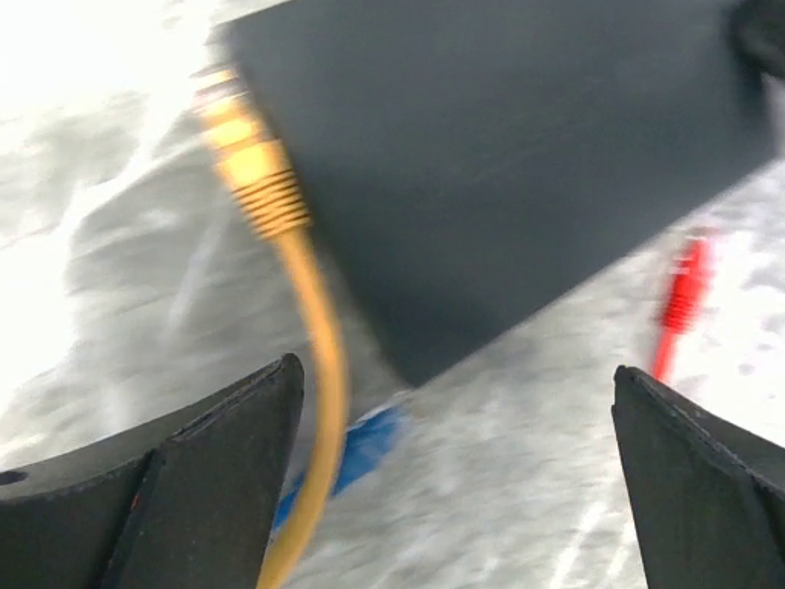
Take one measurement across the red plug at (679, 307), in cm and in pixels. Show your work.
Physical size ≈ 1.5 cm
Edge pixels: (661, 300), (697, 314)
Size in the image = √((697 - 661)² + (314 - 300)²) = 39 px
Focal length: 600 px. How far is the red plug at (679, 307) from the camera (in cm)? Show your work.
Depth = focal length × physical size / size in the image = 600 × 1.5 / 39 = 23.1 cm
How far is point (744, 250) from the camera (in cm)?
25.0
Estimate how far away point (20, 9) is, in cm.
12.8
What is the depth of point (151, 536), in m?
0.082
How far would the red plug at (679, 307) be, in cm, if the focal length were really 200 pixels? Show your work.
Depth = focal length × physical size / size in the image = 200 × 1.5 / 39 = 7.7 cm
